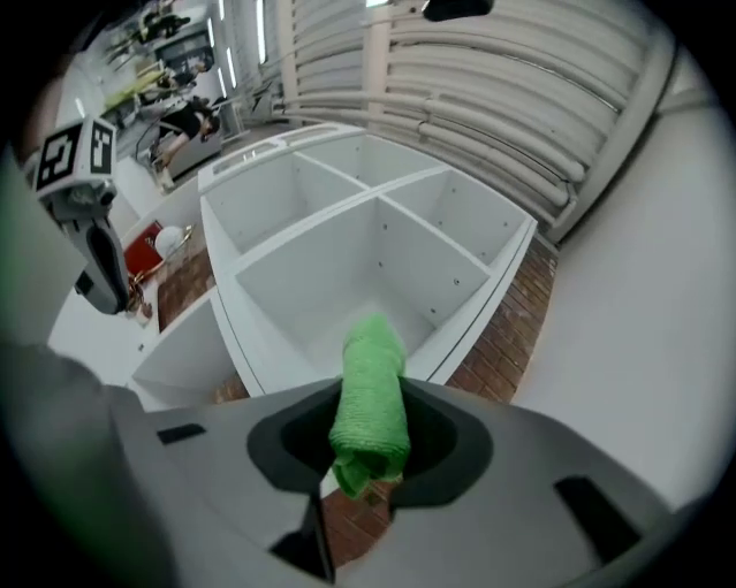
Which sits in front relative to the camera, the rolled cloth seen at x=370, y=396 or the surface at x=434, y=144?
rolled cloth seen at x=370, y=396
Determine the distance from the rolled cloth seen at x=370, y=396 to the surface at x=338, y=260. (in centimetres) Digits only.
33.4
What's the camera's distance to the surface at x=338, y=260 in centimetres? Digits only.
38.1
